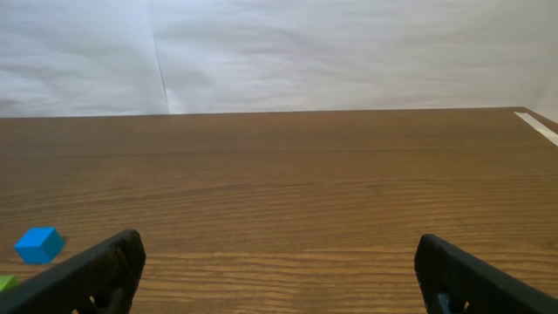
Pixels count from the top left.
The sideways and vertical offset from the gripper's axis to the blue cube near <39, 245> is 25 centimetres left and 14 centimetres down.
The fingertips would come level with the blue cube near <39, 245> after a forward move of 14 centimetres.
